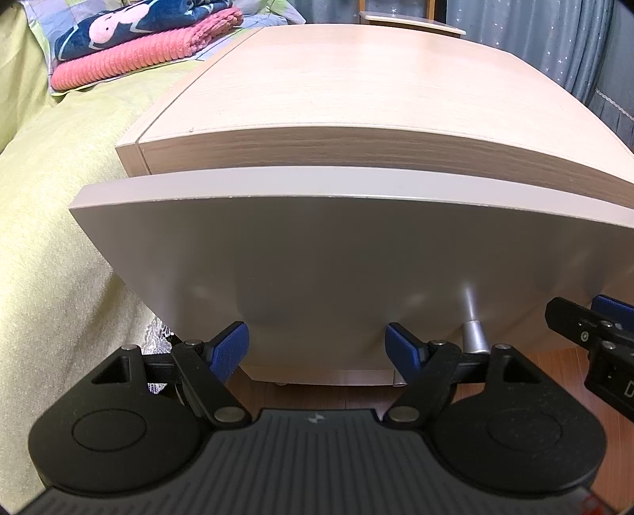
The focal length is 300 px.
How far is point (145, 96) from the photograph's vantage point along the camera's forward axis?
35.9cm

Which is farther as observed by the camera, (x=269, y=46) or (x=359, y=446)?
(x=269, y=46)

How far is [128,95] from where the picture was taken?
362 millimetres

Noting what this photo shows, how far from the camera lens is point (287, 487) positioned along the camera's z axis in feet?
0.142

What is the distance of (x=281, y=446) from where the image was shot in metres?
0.054

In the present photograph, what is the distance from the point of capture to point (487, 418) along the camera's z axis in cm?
5.5

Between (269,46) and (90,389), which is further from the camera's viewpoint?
(269,46)

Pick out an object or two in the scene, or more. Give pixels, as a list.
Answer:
- silver knob (473, 337)
- green bedspread (52, 221)

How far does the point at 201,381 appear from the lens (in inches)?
3.00

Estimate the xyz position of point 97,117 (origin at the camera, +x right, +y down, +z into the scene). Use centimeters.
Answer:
(-35.4, -23.6, 31.7)

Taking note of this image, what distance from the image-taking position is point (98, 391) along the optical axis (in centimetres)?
6.2

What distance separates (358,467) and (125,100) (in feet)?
1.810

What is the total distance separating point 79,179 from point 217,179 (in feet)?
0.979

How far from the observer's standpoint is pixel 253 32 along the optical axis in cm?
31.0

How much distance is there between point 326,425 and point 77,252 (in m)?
0.311

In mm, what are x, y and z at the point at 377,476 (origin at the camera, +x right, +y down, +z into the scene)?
(11, 40, 46)

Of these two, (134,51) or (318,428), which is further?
(134,51)

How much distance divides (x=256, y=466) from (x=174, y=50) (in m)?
0.796
